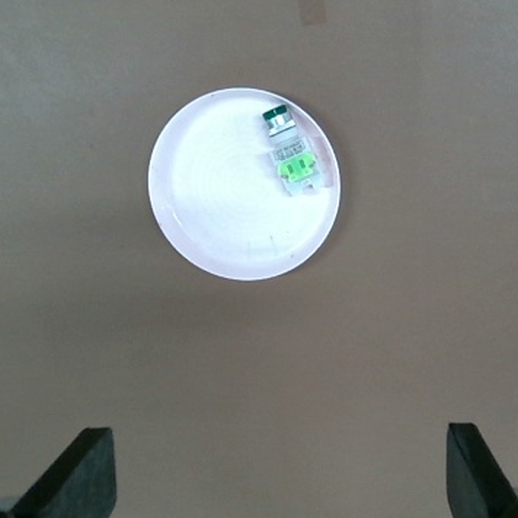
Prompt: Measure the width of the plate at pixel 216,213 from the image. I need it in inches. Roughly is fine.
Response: Best guess: 7 in.

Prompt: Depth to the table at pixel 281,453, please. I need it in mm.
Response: 616 mm or so.

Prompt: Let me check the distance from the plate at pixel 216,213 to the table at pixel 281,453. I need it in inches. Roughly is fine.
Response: 11 in or so.

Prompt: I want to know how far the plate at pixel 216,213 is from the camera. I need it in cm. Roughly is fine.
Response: The depth is 56 cm.

